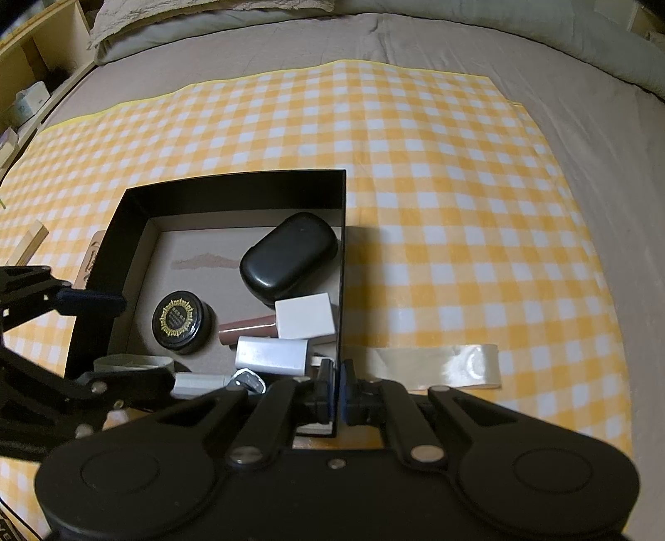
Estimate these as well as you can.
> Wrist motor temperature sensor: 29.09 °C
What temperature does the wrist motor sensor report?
29.09 °C
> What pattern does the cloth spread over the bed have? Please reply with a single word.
Checkered
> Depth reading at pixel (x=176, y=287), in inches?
about 9.8 inches
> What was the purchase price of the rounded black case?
The photo cannot show that.
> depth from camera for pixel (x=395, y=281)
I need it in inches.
about 9.6 inches
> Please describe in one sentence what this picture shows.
Black robotic gripper parts are positioned near an open box of small items, which rests on a yellow and white cloth laid over a grey bed.
